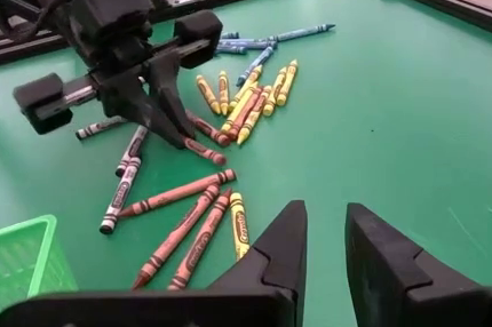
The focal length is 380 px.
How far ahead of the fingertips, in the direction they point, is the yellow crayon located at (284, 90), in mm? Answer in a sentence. The axial distance from the jaws to the yellow crayon located at (284, 90) is 295 millimeters.
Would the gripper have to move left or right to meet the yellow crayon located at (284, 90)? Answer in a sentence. The lateral correction needed for the yellow crayon located at (284, 90) is to the left.
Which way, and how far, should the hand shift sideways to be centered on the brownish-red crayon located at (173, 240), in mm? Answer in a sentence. In the left-right direction, the brownish-red crayon located at (173, 240) is displaced from the claw by 91 millimeters left.
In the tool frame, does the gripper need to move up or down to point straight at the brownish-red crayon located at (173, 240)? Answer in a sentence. In gripper coordinates, the vertical direction toward the brownish-red crayon located at (173, 240) is down.
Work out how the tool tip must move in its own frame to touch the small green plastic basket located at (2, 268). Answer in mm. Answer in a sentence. Using the gripper's own axes, the move from the fingertips to the small green plastic basket located at (2, 268) is 172 millimeters left, 73 millimeters down and 76 millimeters forward.
